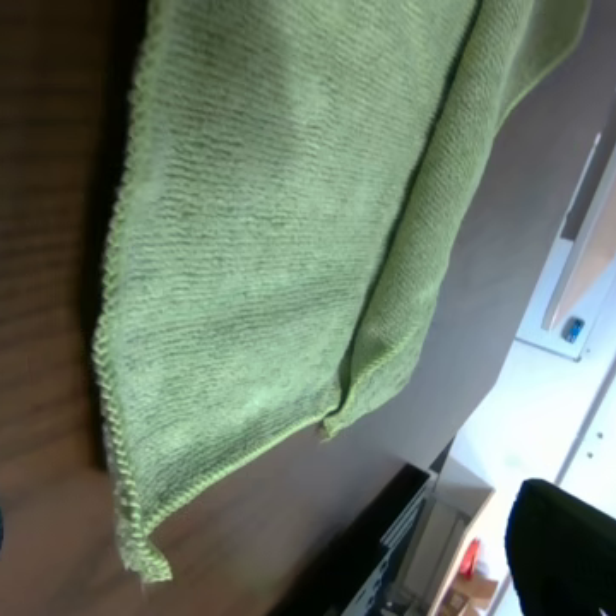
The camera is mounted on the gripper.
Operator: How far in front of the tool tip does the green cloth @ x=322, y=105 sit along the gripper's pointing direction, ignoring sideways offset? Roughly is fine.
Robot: 4 in.
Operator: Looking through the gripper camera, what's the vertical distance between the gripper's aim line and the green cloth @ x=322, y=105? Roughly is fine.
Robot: Up 2 in.
